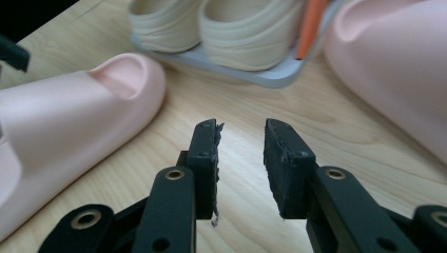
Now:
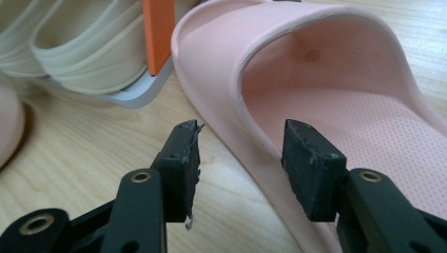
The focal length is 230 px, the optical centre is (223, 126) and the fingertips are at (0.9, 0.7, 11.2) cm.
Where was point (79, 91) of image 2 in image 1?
[230, 66]
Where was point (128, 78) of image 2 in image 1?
[275, 59]
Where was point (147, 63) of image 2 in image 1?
[293, 48]
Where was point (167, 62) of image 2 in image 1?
[310, 49]
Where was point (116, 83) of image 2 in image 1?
[266, 62]
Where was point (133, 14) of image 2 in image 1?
out of view
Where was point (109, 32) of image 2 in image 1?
[280, 12]
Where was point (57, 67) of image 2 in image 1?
[223, 40]
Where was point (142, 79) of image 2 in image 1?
[286, 62]
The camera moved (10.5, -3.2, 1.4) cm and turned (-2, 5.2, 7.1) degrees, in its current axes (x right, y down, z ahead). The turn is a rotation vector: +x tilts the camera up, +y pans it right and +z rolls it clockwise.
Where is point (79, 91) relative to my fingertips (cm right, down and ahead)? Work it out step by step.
Same point in image 1: (230, 66)
Lens distortion: small
With the camera's turn undone = (230, 66) rotated by (2, -5.2, -7.1) degrees = (201, 58)
Disparity in x = 201 − 79 = 122 px
Pixels from centre = 201 − 223 = -22 px
Depth = (focal length × move right − pixels from centre × move ahead) / disparity = (230 × 10.5 − (-22) × 1.4) / 122 = (2415 − (-30.8)) / 122 = 2445.8 / 122 = 20.0 cm
Right of the camera = (x − centre x) × depth / focal length = (79 − 223) × 20.0 / 230 = -12.5 cm
Down from the camera = (y − centre y) × depth / focal length = (91 − 126) × 20.0 / 230 = -3.0 cm
From the fingertips = (right, down, depth) − fingertips = (-12.5, -3.0, 20.0) − (0.9, 0.7, 11.2) = (-13.4, -3.7, 8.8) cm
Is that point where the fingertips would close? no
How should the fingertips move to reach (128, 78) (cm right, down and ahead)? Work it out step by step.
Same point in image 1: (275, 59)
Lens distortion: small
With the camera's turn undone = (275, 59) rotated by (2, -5.2, -7.1) degrees = (245, 47)
Disparity in x = 245 − 128 = 117 px
Pixels from centre = 245 − 223 = 22 px
Depth = (focal length × move right − pixels from centre × move ahead) / disparity = (230 × 10.5 − 22 × 1.4) / 117 = (2415 − 30.8) / 117 = 2384.2 / 117 = 20.4 cm
Right of the camera = (x − centre x) × depth / focal length = (128 − 223) × 20.4 / 230 = -8.4 cm
Down from the camera = (y − centre y) × depth / focal length = (78 − 126) × 20.4 / 230 = -4.3 cm
From the fingertips = (right, down, depth) − fingertips = (-8.4, -4.3, 20.4) − (0.9, 0.7, 11.2) = (-9.3, -5.0, 9.2) cm
Is that point where the fingertips would close? no
